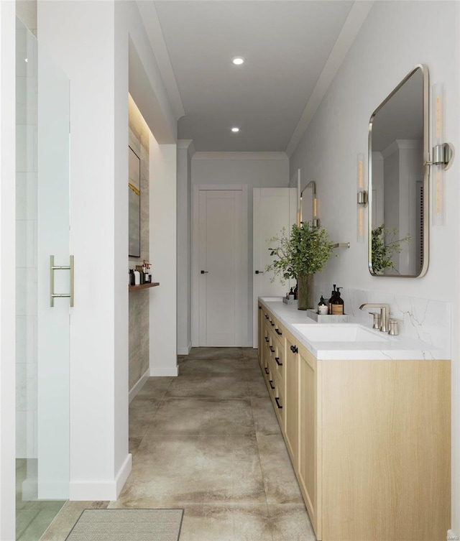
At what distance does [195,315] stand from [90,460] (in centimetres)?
415

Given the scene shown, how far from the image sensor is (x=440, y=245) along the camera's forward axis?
1.75 m

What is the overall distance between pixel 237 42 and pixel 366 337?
231cm

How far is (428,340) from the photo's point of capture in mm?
1823

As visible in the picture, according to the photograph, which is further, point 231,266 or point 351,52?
point 231,266

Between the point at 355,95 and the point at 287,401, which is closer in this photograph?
the point at 287,401

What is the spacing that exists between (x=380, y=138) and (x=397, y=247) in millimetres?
680

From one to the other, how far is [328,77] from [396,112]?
1649 millimetres

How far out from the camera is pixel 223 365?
503 cm

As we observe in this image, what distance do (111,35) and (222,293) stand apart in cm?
442

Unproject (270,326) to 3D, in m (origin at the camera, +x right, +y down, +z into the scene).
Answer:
(0.35, 0.48, 3.60)

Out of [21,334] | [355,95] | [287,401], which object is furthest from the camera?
[355,95]

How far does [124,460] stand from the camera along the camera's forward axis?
228cm

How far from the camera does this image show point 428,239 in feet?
6.06

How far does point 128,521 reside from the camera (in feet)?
6.15

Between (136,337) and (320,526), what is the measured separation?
2.67m

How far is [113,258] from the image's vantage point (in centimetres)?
209

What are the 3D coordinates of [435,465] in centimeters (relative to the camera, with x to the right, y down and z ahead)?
(79, 75, 163)

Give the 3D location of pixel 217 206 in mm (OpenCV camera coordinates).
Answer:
(-186, -945, 6234)

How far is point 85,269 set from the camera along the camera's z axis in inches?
81.4

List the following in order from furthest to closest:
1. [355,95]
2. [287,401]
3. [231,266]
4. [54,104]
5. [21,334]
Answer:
[231,266] → [355,95] → [287,401] → [54,104] → [21,334]

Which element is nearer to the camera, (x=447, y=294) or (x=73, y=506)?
(x=447, y=294)

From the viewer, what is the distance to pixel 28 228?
1638mm
